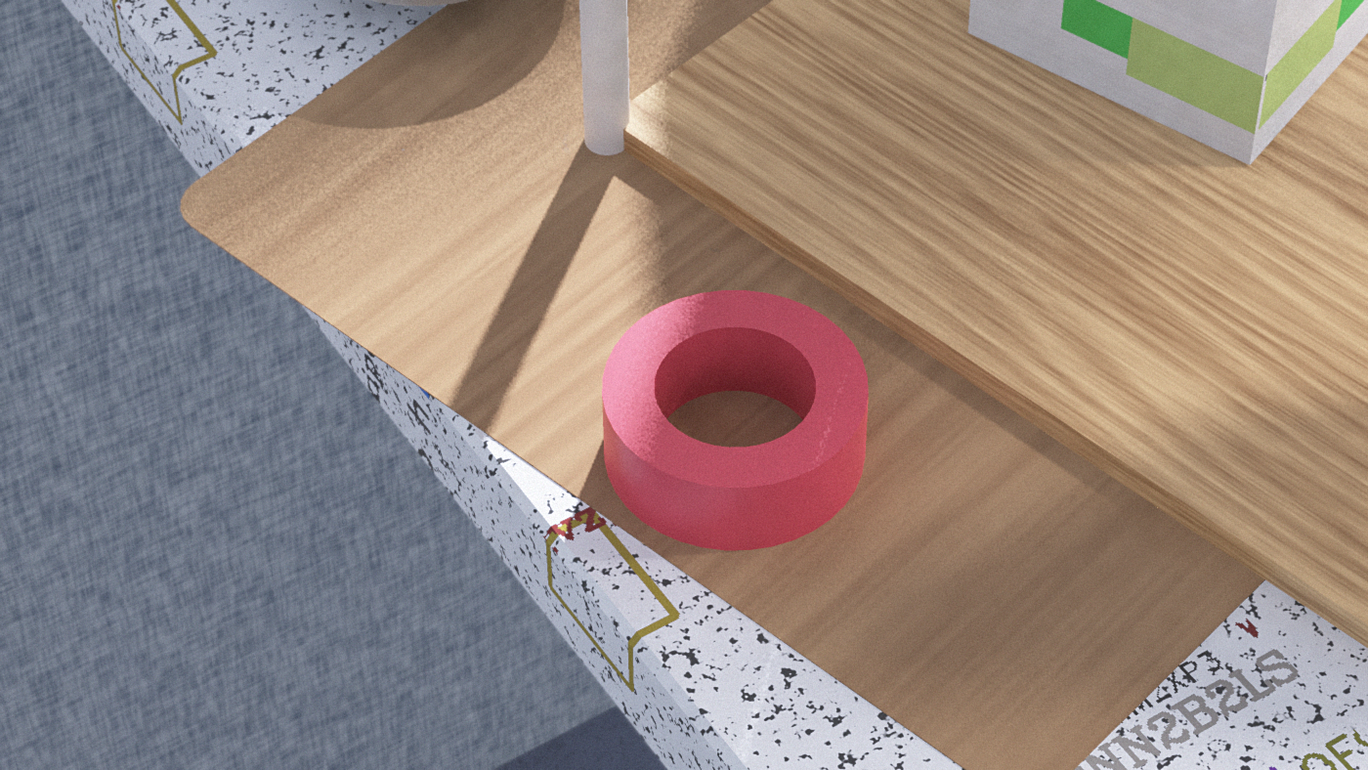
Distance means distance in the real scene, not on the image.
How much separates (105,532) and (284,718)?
19.8cm

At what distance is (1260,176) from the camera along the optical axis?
717mm

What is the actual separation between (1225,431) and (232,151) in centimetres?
22.7

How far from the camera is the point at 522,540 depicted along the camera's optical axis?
2.215 ft

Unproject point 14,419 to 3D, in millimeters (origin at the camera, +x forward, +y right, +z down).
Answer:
(1377, -275, 14)

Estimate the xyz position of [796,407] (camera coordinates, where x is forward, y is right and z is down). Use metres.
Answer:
(0.680, 0.023, 0.005)

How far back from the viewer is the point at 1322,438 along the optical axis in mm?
667

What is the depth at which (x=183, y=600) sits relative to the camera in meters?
1.51

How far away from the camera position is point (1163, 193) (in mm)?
714

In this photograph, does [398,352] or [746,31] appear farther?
[746,31]

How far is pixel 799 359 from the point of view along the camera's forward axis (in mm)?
668

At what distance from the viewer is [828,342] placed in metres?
0.67

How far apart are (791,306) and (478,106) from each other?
0.347 ft

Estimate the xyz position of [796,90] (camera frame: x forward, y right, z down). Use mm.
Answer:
(736, 25, -65)

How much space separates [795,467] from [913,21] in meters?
0.15

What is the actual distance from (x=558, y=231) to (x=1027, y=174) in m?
0.10

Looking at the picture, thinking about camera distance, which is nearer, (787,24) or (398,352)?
(398,352)

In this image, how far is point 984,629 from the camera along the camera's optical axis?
643mm

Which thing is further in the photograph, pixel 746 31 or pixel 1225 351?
pixel 746 31

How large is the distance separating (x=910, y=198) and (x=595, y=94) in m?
0.07

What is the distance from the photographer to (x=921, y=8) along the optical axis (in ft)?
2.47
